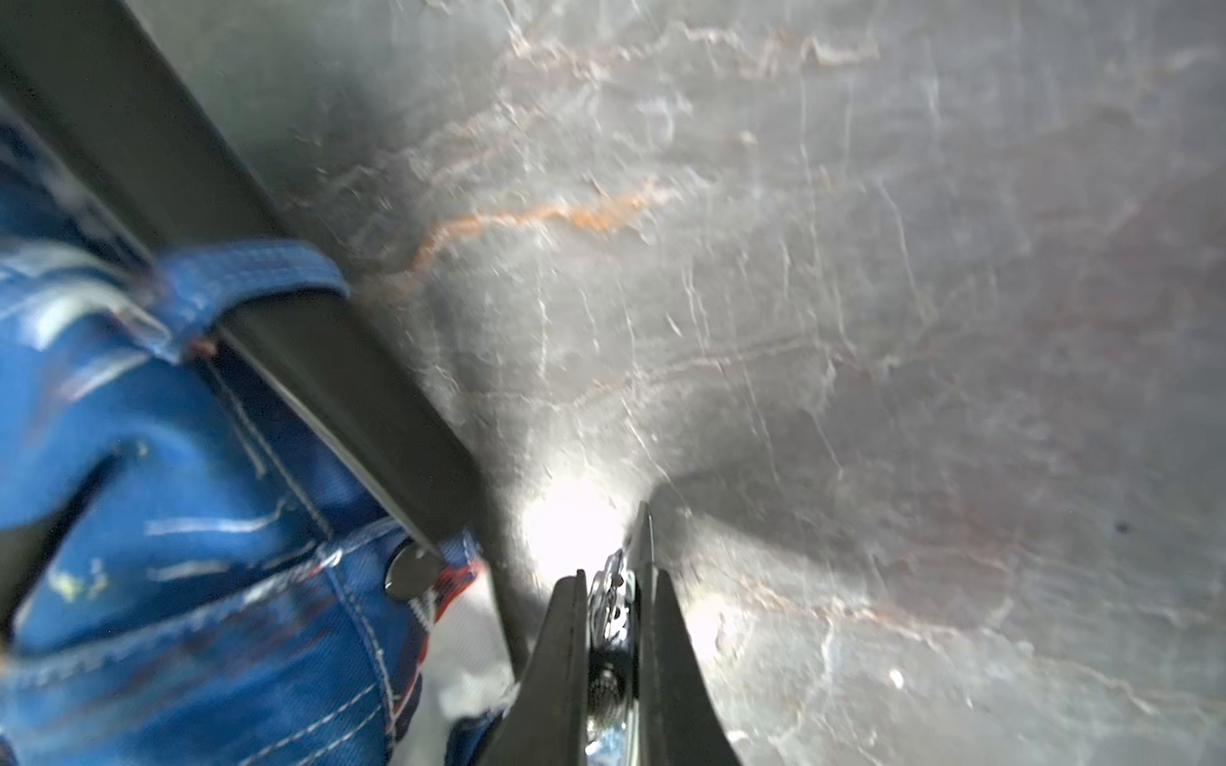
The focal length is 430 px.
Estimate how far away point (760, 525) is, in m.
0.116
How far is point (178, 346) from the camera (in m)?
0.086
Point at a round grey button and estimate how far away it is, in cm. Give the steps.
Pixel: (410, 583)
Edge pixels: (390, 561), (430, 586)
Apparent size = √((430 - 390)² + (586 - 561)²) = 47 px
True size ≈ 1.4 cm
Depth = focal length × true size / apparent size = 430 × 1.4 / 47 = 12.8 cm
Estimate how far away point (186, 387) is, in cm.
9.2
